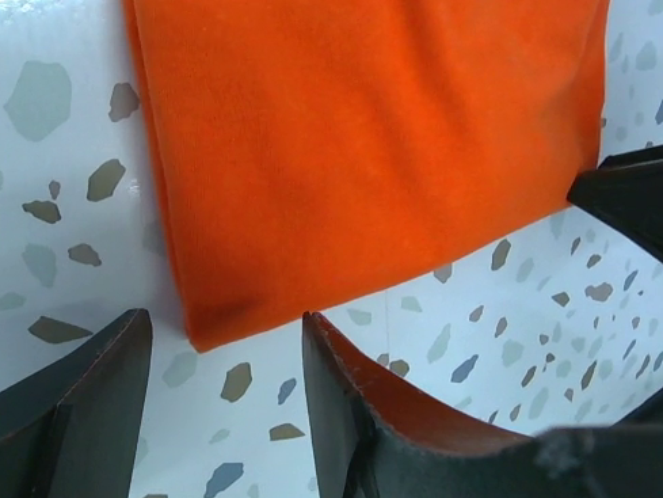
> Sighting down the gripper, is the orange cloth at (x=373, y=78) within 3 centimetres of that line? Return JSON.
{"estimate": false}
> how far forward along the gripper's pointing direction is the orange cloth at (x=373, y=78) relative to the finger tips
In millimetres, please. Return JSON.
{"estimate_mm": 69}
